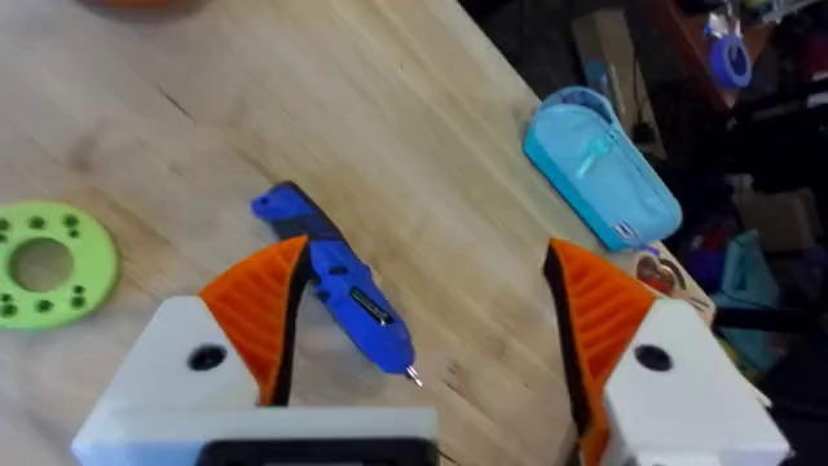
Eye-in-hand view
Please check if the light blue pouch's width goes beyond 0.2 m. (yes/no)
no
Taking depth into account, what's the distance between the screwdriver at (339, 291) and the light blue pouch at (602, 170) (metres)?
0.356
What depth would a depth sensor at the camera report for the light blue pouch (metres)?
0.576
Okay, and how long is the light blue pouch (metres)?
0.239
